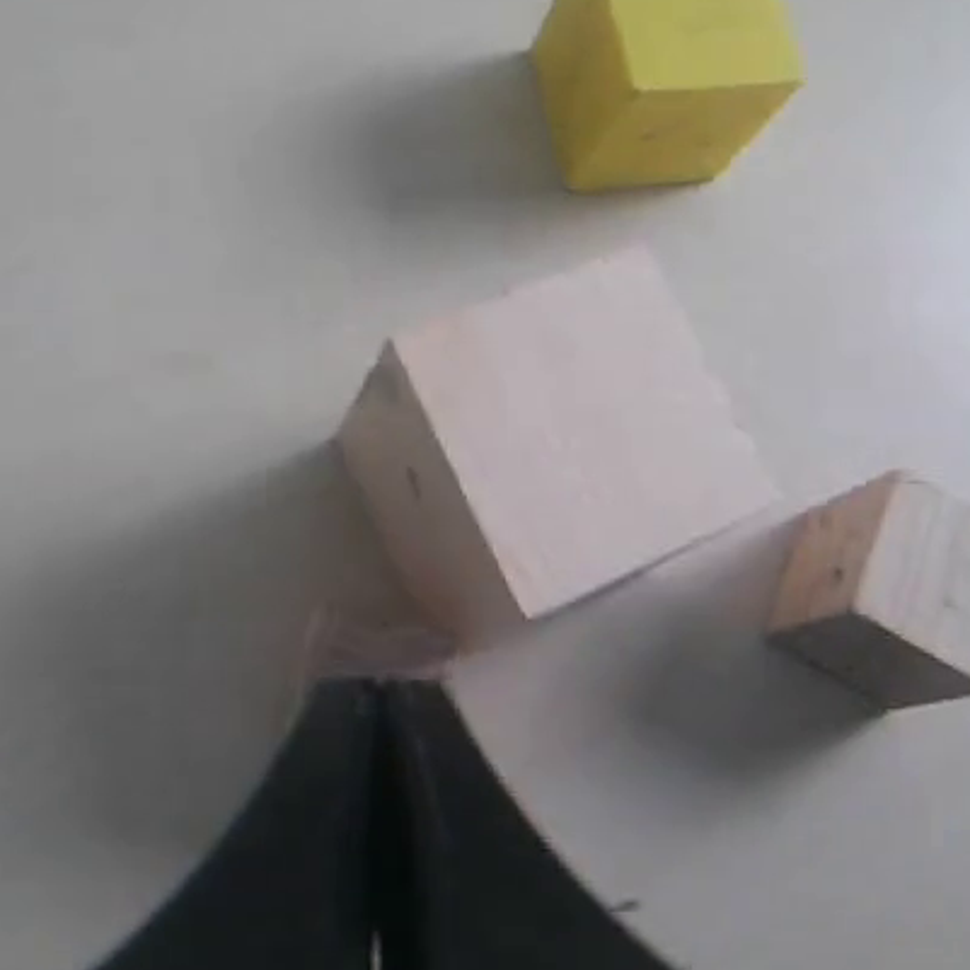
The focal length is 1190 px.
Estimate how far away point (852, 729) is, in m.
0.379
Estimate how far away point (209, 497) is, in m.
0.358
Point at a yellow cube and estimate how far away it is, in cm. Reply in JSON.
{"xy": [664, 52], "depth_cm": 36.8}
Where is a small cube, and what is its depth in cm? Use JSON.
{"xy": [901, 601], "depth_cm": 33.9}
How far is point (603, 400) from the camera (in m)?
0.306
